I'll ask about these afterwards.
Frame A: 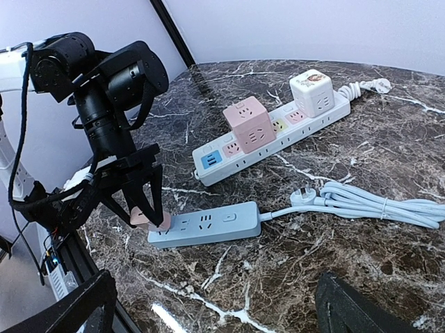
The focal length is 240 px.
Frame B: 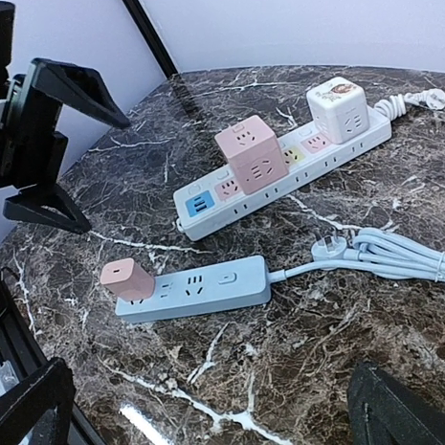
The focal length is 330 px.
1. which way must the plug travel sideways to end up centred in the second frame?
Left
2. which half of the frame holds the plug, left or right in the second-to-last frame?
Right
